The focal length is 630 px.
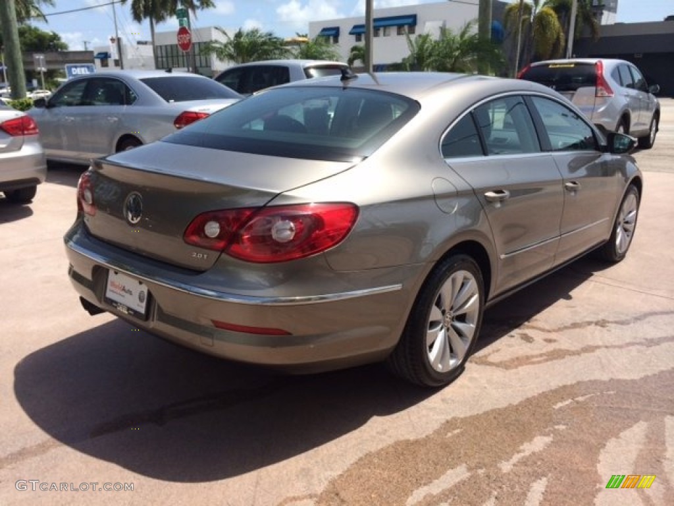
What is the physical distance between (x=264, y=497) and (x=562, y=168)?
2.83 metres

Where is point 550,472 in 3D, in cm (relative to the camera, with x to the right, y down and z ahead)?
(90, 92, 265)

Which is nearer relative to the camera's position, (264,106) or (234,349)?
(234,349)

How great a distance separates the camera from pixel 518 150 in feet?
12.5

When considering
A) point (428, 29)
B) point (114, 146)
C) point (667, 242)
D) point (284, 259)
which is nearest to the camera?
point (284, 259)

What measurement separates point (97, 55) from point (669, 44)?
60683mm

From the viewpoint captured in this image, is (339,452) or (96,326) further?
(96,326)

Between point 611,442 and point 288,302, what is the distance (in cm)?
163

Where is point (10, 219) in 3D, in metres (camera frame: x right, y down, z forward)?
(-3.48, -0.36, 6.72)

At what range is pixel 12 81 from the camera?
17.8 meters

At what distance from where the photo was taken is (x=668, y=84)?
46344mm

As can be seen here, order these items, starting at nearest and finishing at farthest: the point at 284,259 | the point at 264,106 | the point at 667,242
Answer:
1. the point at 284,259
2. the point at 264,106
3. the point at 667,242

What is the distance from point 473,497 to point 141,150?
2318 millimetres

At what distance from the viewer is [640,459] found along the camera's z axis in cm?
276

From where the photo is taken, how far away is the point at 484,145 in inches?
138

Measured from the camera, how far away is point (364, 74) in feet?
13.5

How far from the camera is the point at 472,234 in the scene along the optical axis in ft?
10.4

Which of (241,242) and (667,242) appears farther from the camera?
(667,242)

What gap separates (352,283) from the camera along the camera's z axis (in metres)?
2.62

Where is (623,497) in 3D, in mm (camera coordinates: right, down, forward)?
(1141, 973, 2514)

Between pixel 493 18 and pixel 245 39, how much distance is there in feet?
66.4

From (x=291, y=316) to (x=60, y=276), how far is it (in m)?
3.09

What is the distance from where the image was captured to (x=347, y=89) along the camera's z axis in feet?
11.9
